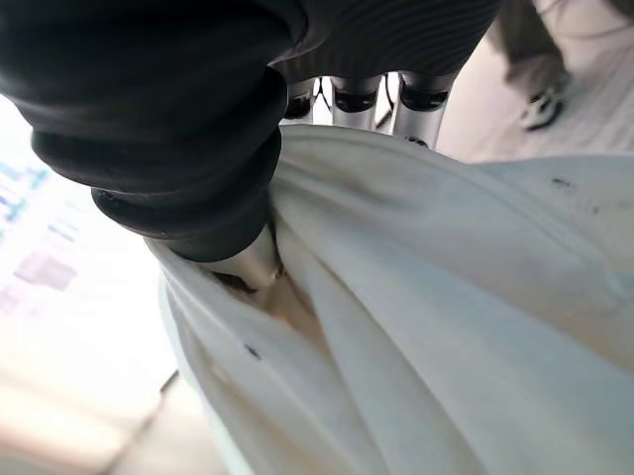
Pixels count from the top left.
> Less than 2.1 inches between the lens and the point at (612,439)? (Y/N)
N
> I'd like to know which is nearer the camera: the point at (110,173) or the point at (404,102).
point at (110,173)
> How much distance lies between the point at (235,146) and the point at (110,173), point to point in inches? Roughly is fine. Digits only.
1
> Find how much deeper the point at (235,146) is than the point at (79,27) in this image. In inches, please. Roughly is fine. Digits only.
1
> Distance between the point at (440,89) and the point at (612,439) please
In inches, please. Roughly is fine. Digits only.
5
